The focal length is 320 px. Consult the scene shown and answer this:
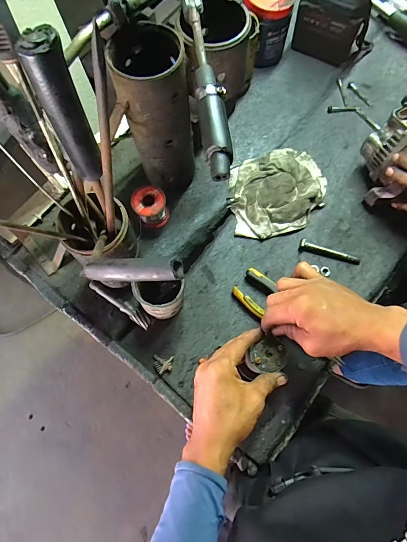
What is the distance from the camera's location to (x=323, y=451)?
0.423m

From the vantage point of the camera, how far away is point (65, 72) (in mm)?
228

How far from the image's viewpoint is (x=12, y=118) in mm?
275

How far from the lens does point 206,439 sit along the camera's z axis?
0.346 m

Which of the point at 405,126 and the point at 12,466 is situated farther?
the point at 12,466

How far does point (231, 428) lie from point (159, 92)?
391 mm

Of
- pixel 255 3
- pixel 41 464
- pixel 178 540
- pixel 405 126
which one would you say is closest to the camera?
pixel 178 540

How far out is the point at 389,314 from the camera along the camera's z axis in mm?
341

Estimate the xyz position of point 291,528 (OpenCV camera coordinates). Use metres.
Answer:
(0.078, 0.227, 0.281)

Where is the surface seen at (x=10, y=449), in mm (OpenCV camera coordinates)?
(-771, 712, 1271)

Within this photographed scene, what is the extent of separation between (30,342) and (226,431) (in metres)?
1.258

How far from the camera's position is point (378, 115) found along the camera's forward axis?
0.631m

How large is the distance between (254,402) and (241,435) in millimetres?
39

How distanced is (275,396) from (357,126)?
521 millimetres

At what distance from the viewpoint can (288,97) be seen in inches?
24.22

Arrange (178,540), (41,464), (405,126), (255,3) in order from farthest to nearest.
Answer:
(41,464)
(255,3)
(405,126)
(178,540)

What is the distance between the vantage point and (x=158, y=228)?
55.2 cm

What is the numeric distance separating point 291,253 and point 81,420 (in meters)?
1.142

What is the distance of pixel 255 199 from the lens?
550 millimetres

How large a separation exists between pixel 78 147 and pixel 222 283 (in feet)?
1.037

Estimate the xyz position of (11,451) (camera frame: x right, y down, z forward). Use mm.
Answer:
(-765, 719, 1269)

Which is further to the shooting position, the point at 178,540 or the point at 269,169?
the point at 269,169

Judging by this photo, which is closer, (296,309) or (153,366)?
(296,309)
